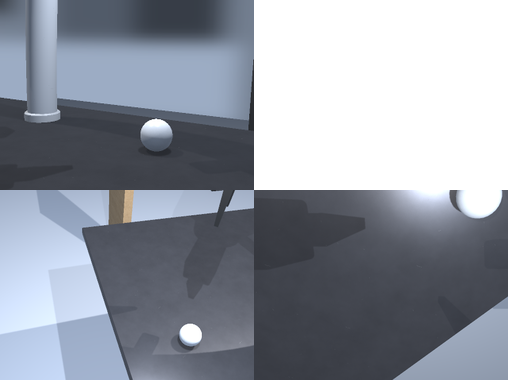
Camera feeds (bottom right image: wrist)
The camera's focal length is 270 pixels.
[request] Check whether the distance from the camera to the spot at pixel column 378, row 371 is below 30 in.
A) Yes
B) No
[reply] A
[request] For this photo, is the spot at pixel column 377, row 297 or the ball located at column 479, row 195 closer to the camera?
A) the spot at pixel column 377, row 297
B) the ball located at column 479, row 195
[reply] B
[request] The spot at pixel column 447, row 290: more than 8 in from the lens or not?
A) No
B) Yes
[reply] B
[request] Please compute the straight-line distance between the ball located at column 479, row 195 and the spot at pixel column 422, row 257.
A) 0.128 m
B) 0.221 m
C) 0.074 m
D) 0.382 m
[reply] A
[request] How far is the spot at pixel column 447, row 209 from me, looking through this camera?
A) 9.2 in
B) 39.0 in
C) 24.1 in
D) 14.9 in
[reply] D
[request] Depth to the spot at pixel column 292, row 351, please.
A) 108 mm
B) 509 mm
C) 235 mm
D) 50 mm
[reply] B
